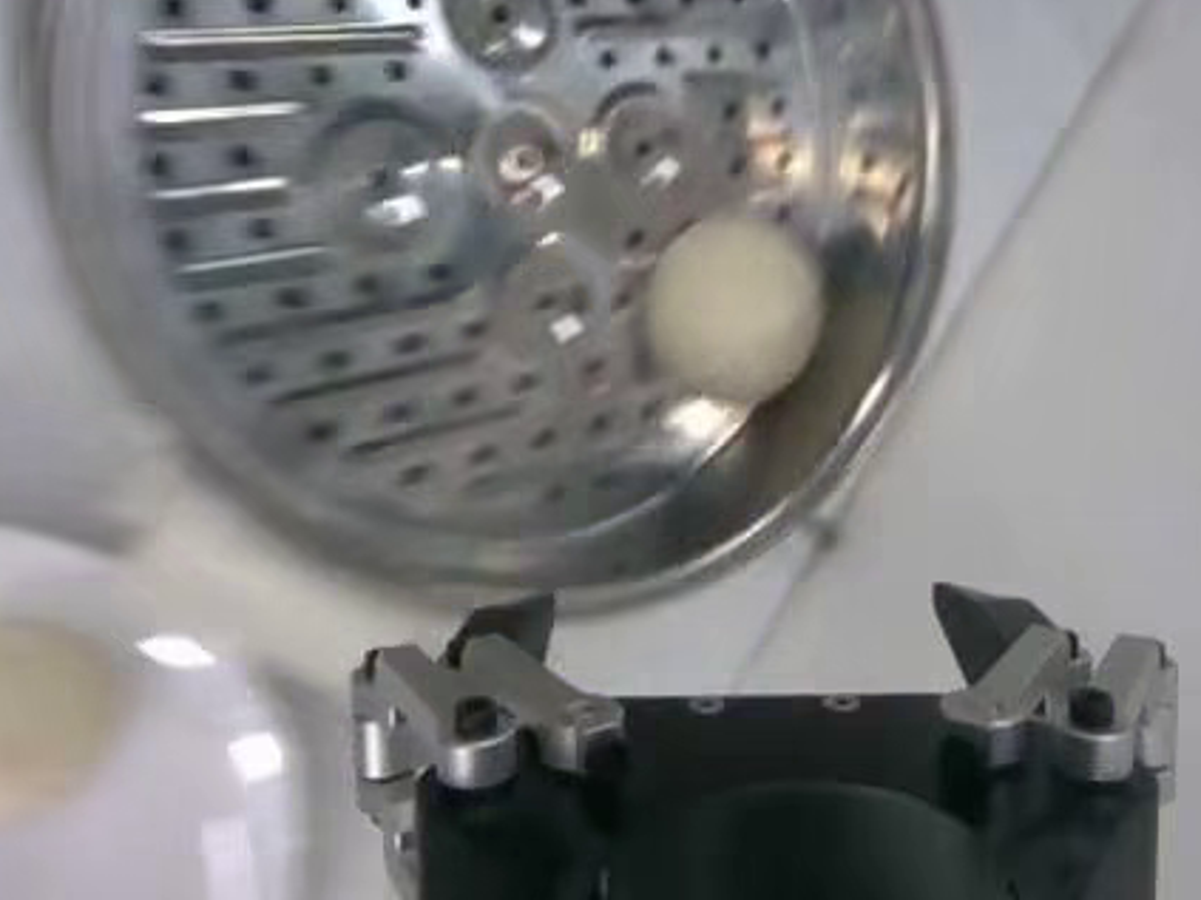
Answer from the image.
- Not the length, the width: how wide is the baozi at <731, 313>? Give it in centimetres.
- 7.2 centimeters
- farther from camera: the baozi at <731, 313> or the steamer at <222, 29>?
- The baozi
- Estimate, in the real 3D scene, the distance from the baozi at <731, 313> to the steamer at <222, 29>. Give it in centimetres.
- 19.7 centimeters
